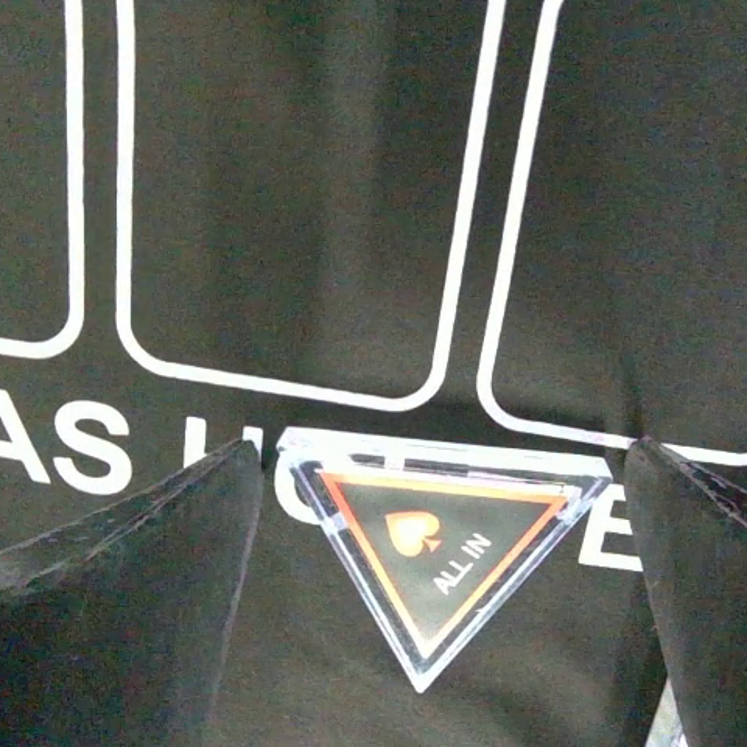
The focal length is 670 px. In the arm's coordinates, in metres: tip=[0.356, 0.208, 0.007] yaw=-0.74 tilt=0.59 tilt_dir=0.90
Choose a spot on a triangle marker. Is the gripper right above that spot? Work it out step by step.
Triangle marker: at (444, 514)
Going straight down, the gripper lands at: (439, 454)
Gap right in the image ≈ 0.001 m
Gap up in the image ≈ -0.011 m
Image right, in the arm's axes = (cos(yaw), sin(yaw)) = (cos(-0.74), sin(-0.74)) = (0.738, -0.674)
Image up, in the arm's axes = (-sin(yaw), cos(yaw)) = (0.674, 0.738)
Move = gap right × image right + gap up × image up = 0.001 × (0.738, -0.674) + (-0.011) × (0.674, 0.738) = (-0.007, -0.009) m
Goal = tip + move = (0.356, 0.208) + (-0.007, -0.009) = (0.349, 0.199) m
Distance to move = √((-0.007)² + (-0.009)²) = 0.011 m
Lined up (within 0.02 m)? 0.011 < 0.02, so yes
